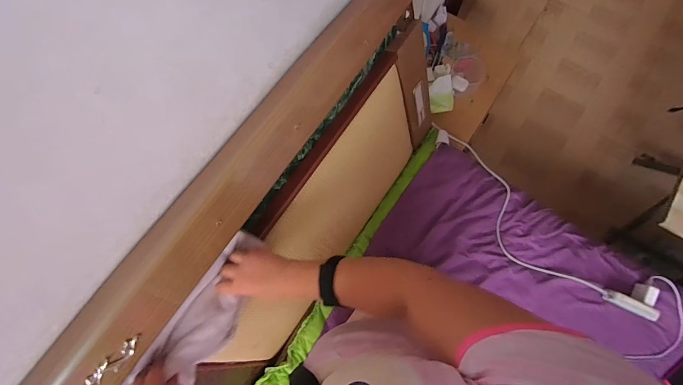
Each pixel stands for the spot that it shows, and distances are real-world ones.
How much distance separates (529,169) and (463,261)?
842 millimetres

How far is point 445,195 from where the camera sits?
3.225 ft

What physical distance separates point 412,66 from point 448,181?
1.245ft

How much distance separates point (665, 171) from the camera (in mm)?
1291

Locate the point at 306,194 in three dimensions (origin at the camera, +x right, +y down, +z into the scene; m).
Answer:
(-0.071, 0.003, 0.644)

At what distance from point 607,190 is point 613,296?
639 mm

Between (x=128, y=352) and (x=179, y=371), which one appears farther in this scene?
(x=179, y=371)

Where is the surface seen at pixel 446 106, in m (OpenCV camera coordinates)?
(0.350, -0.285, 1.071)

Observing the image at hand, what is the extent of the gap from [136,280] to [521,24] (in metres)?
2.140

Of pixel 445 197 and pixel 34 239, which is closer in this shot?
pixel 34 239

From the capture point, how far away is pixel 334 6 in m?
0.574

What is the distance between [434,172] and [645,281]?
2.063ft

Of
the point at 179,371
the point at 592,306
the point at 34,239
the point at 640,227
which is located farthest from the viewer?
the point at 640,227

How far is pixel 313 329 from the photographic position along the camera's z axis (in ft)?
2.890

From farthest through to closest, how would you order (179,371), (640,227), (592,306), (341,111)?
1. (640,227)
2. (592,306)
3. (341,111)
4. (179,371)

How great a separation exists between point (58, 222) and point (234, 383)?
2.025 ft

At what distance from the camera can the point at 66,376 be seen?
42.1 centimetres

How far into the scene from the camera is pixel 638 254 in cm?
132.7

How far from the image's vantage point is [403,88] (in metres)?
0.791

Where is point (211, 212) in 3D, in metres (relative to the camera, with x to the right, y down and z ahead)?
(-0.200, 0.030, 0.494)

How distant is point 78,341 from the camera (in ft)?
1.400

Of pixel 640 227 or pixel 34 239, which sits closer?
pixel 34 239

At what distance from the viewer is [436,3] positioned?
117.4 centimetres
